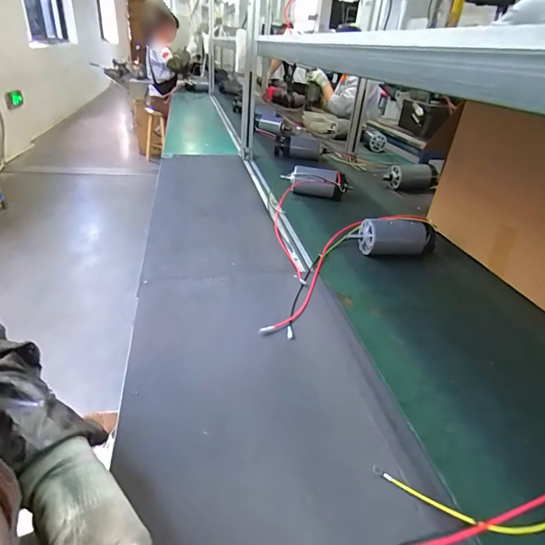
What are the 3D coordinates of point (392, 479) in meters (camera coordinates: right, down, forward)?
(0.127, 0.219, 0.396)

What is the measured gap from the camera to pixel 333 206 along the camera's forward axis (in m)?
1.155

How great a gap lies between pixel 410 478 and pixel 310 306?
31.1cm

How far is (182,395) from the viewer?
0.474 meters

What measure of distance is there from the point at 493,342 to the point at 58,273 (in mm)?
2492

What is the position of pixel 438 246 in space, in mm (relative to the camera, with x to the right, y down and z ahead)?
(387, -61, 874)

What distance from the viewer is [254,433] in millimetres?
435

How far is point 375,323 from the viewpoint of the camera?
642 millimetres

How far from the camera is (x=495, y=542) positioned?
35.7cm

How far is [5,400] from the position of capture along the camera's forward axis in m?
0.314

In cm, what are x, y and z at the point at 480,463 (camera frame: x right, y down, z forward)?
(23.8, 21.8, 42.7)

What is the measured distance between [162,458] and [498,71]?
1.559 feet

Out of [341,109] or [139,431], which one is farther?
[341,109]

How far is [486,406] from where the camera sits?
0.505m

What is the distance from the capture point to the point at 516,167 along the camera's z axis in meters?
0.813

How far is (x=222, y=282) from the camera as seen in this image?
0.700 m

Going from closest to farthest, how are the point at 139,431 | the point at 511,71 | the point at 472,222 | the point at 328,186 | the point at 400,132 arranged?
the point at 511,71 → the point at 139,431 → the point at 472,222 → the point at 328,186 → the point at 400,132

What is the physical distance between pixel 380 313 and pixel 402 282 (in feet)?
0.457

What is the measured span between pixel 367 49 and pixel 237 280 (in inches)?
16.85

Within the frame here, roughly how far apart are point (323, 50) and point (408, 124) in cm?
121.3

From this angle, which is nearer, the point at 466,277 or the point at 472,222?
the point at 466,277

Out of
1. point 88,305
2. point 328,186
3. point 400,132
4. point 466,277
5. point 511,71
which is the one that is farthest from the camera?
point 88,305

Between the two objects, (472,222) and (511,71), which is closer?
(511,71)
